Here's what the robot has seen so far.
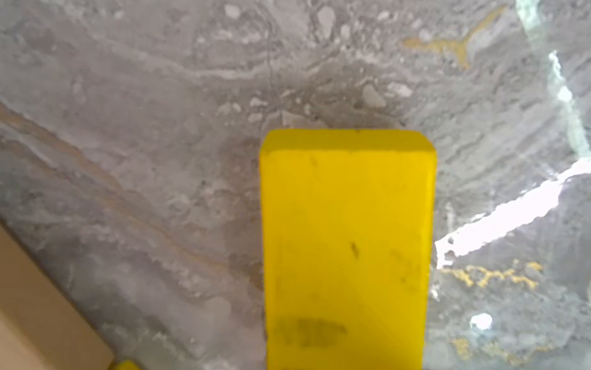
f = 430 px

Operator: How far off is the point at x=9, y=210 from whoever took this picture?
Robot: About 10.2 centimetres.
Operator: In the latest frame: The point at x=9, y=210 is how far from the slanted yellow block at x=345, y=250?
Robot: About 7.5 centimetres.
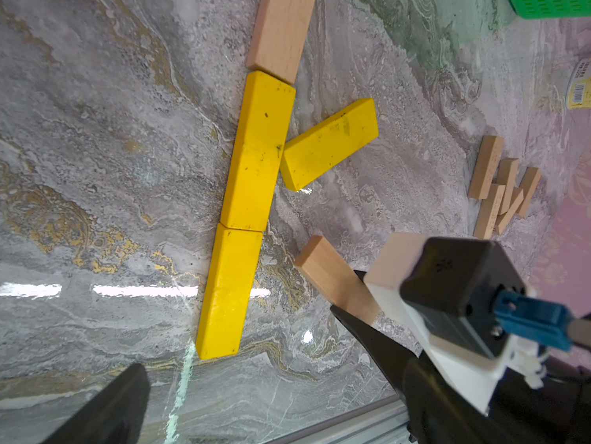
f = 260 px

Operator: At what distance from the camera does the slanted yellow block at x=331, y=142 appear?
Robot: About 20.0 centimetres.
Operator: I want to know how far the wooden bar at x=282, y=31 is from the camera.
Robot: About 15.6 centimetres.
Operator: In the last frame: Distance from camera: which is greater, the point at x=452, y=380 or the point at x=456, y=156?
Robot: The point at x=456, y=156.
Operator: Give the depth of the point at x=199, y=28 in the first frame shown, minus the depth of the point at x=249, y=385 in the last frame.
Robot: -15.1 centimetres.
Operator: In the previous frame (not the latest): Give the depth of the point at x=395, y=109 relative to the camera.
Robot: About 8.7 centimetres.
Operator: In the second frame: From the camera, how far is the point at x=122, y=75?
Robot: About 12.9 centimetres.
